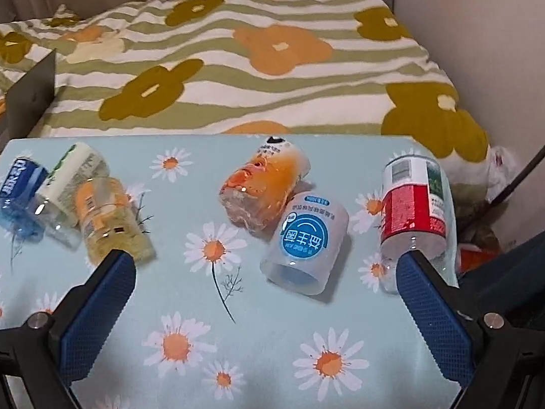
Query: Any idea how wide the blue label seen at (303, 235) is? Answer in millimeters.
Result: 39
